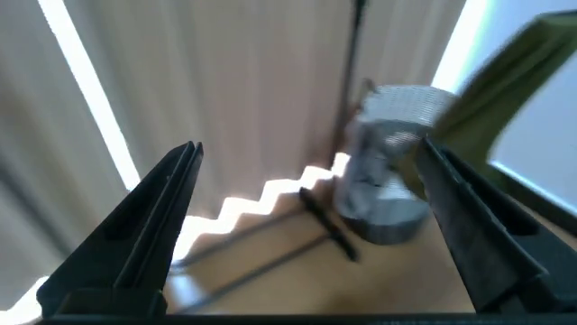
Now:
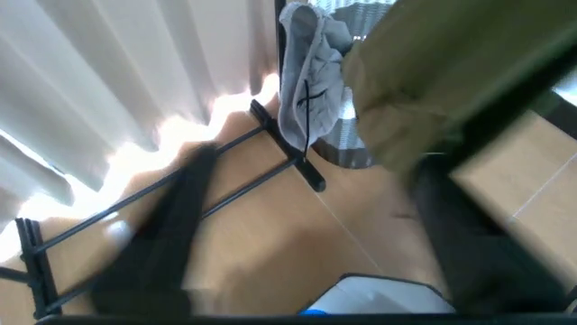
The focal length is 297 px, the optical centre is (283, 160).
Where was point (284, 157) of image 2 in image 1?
[323, 232]
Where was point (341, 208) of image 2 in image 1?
[373, 277]
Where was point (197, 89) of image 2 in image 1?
[260, 173]
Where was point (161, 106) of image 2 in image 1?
[231, 184]
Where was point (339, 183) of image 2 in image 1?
[372, 256]
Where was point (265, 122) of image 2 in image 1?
[307, 202]
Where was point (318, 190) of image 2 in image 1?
[354, 260]
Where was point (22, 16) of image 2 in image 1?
[177, 121]
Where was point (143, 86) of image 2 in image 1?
[225, 168]
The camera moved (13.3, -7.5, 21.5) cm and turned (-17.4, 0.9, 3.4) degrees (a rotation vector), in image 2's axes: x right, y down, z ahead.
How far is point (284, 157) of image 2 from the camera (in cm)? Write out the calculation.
In image 1: (323, 232)
Lens distortion: small
With the camera's turn undone = (323, 232) rotated by (17.4, -0.9, -3.4) degrees = (319, 138)
Shift in x = 319 − 284 = 35 px
Pixels from centre = 319 − 283 = 36 px
Depth = (focal length × move right − pixels from centre × move ahead) ÷ shift = (297 × 13.3 − 36 × 21.5) ÷ 35 = (3950.1 − 774) ÷ 35 = 3176.1 ÷ 35 = 90.7 cm
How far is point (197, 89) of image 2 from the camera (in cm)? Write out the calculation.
In image 1: (260, 173)
Lens distortion: small
With the camera's turn undone = (260, 173) rotated by (17.4, -0.9, -3.4) degrees = (253, 83)
Shift in x = 253 − 197 = 56 px
Pixels from centre = 253 − 283 = -30 px
Depth = (focal length × move right − pixels from centre × move ahead) ÷ shift = (297 × 13.3 − (-30) × 21.5) ÷ 56 = (3950.1 − (-645)) ÷ 56 = 4595.1 ÷ 56 = 82.1 cm
